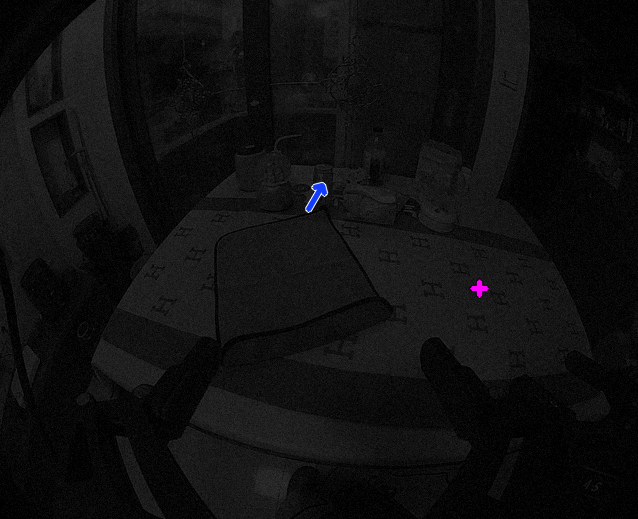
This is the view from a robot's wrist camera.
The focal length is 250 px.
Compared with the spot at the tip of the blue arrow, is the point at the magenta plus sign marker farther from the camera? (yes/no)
no
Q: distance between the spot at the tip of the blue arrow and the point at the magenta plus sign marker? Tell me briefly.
About 46.1 centimeters apart.
